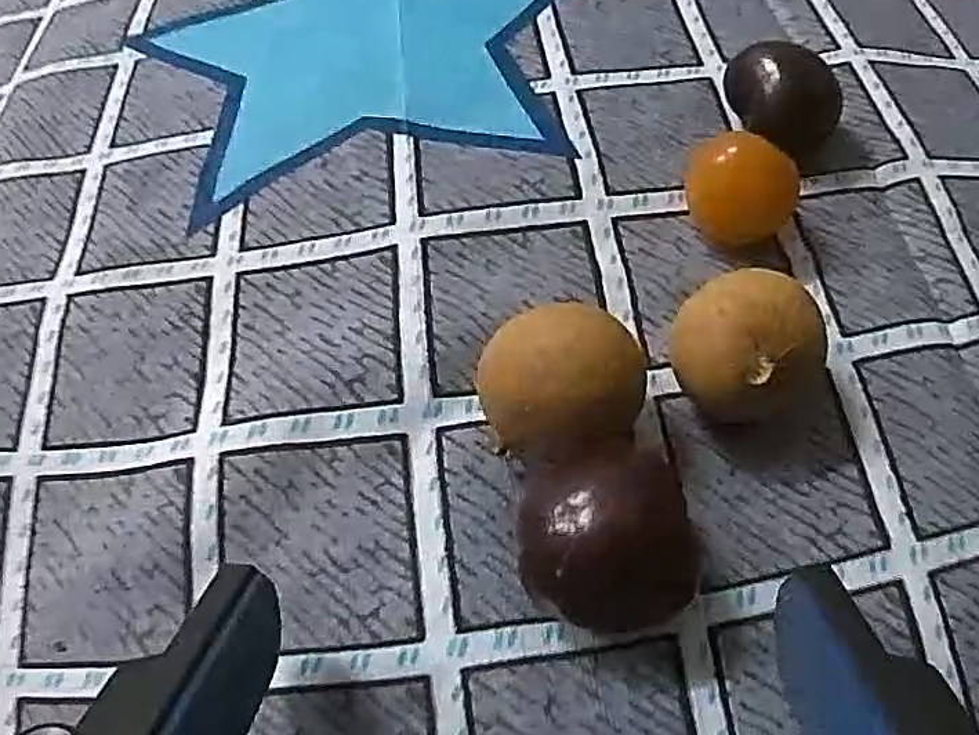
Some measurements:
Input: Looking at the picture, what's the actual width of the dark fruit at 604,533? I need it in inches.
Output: 1.0
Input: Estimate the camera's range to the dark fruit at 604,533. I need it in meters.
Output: 0.115
